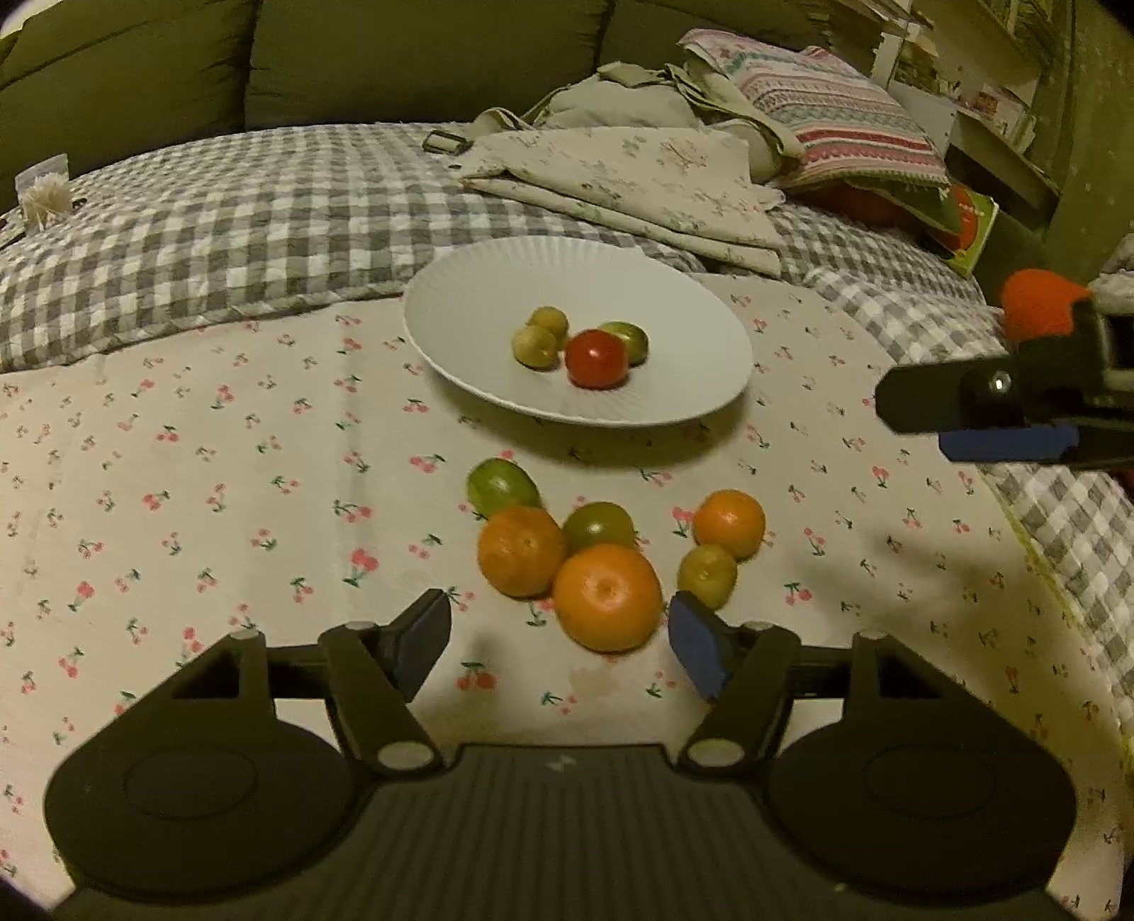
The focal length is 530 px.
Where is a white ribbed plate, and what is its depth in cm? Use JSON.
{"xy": [497, 284], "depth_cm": 34.6}
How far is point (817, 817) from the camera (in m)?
0.046
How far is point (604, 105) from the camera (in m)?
0.562
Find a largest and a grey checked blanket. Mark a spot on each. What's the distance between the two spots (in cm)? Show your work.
Largest: pixel (607, 597), depth ≈ 19.0 cm
Grey checked blanket: pixel (213, 227), depth ≈ 30.4 cm
Difference across the image ≈ 36.4 cm
Depth difference = 30.4 - 19.0 = 11.4 cm
Total distance = sqrt(difference across the image^2 + depth difference^2) = sqrt(36.4^2 + 11.4^2) = 38.1 cm
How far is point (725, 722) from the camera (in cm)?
6.8
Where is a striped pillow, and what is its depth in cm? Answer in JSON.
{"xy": [830, 114], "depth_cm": 49.4}
